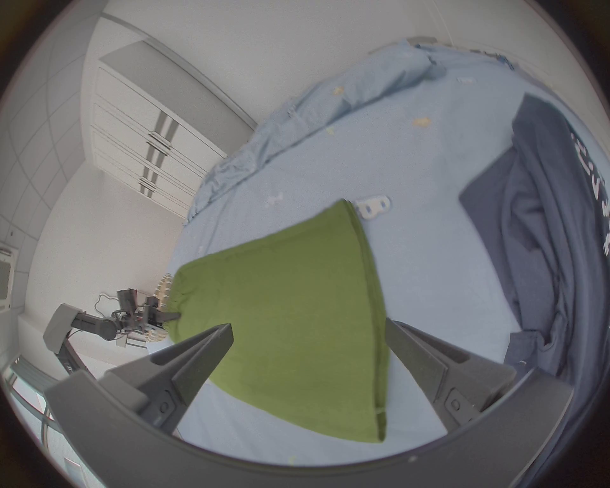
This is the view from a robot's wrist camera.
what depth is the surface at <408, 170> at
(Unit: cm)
Its depth is about 18.9 cm.
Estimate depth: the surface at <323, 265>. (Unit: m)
Estimated at 0.202 m.
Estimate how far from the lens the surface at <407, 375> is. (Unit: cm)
Roughly 10.3 cm.
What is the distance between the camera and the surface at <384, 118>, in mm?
Around 265 mm.
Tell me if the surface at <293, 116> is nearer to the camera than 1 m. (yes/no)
yes
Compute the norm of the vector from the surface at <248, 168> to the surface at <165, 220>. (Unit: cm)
Roughly 233.0 cm in a straight line.
